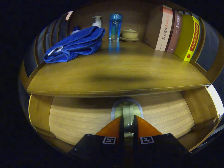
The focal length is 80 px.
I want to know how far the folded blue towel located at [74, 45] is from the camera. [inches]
5.7 in

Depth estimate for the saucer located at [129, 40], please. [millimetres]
275 mm

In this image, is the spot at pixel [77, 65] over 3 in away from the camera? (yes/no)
yes

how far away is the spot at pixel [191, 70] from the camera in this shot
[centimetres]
12.0 cm

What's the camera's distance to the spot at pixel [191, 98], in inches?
6.0 in

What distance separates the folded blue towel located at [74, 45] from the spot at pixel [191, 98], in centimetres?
39.6 cm

